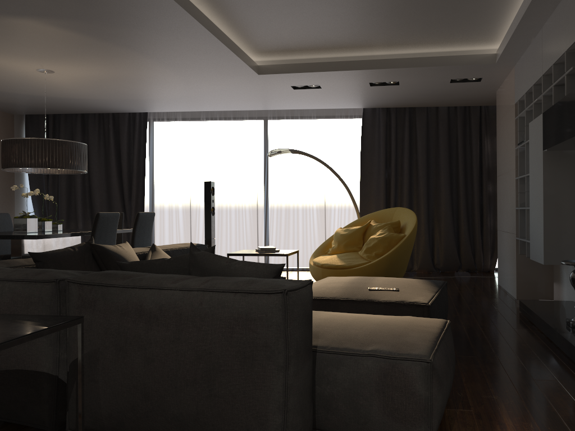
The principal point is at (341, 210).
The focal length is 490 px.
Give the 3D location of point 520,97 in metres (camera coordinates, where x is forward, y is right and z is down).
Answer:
(5.01, 1.82, -1.14)

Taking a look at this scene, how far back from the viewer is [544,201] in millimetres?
4167

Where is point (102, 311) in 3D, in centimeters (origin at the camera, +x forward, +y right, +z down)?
(202, -98, 41)

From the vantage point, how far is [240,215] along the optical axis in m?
7.98

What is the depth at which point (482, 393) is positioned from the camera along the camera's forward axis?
259cm

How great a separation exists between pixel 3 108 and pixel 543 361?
7.85 meters

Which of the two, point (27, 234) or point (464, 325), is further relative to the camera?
point (27, 234)

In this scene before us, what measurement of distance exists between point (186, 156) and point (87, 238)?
6.68 feet

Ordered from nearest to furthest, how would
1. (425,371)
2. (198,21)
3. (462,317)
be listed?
(425,371) → (198,21) → (462,317)

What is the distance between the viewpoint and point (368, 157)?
7.56m

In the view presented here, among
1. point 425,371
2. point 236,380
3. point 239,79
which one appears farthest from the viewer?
point 239,79

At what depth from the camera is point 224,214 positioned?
801 cm

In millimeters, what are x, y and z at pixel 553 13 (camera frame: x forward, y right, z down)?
(3831, 1642, -1532)

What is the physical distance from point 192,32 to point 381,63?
2.05 metres

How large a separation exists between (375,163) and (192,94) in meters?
2.81

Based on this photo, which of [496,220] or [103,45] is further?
[496,220]

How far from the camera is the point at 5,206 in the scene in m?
7.53

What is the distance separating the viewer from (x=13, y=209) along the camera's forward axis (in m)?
7.69

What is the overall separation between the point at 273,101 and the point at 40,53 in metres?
2.92

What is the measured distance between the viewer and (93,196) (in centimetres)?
786

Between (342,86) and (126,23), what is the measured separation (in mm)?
2736

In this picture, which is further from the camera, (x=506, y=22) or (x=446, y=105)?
(x=446, y=105)

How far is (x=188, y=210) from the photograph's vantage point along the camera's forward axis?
316 inches
